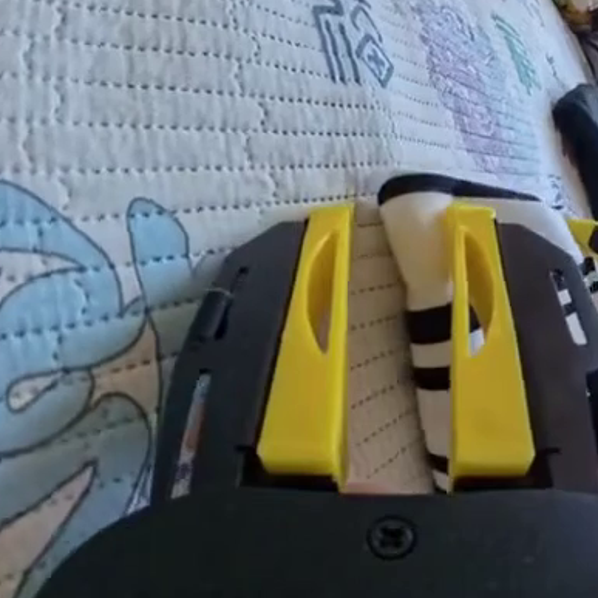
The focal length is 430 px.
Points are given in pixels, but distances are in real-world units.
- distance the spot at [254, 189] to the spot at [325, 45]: 96mm
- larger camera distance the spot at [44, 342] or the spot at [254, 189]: The spot at [254, 189]
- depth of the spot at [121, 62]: 135mm
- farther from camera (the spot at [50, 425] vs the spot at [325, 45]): The spot at [325, 45]
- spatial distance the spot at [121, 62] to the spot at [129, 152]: 34mm
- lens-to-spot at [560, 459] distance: 60mm
